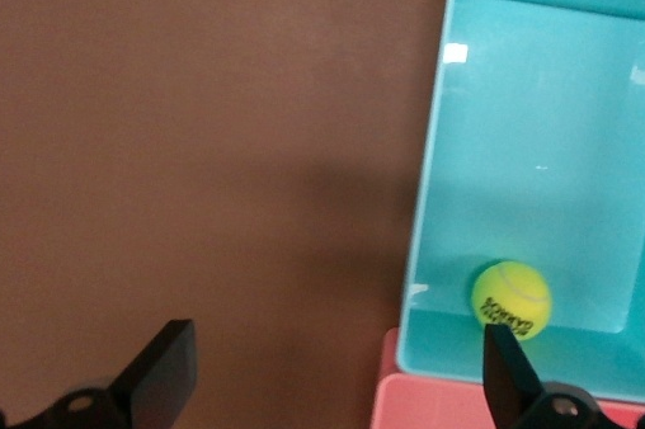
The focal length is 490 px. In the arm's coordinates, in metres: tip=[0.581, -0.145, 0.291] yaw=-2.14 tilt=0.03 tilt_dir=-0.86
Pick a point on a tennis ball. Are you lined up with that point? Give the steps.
Tennis ball: at (509, 293)
Going straight down, the gripper lands at: (358, 194)
Offset right in the image ≈ 0.130 m
Offset up in the image ≈ -0.082 m
Image right, in the arm's axes = (cos(yaw), sin(yaw)) = (cos(-2.14), sin(-2.14)) = (-0.539, -0.842)
Image up, in the arm's axes = (-sin(yaw), cos(yaw)) = (0.842, -0.539)
Move = offset right × image right + offset up × image up = 0.130 × (-0.539, -0.842) + (-0.082) × (0.842, -0.539) = (-0.139, -0.065) m
New position = tip + move = (0.581, -0.145) + (-0.139, -0.065) = (0.442, -0.210) m
Distance to move = √((-0.139)² + (-0.065)²) = 0.153 m
Lined up (within 0.02 m)? 0.153 ≥ 0.02, so no
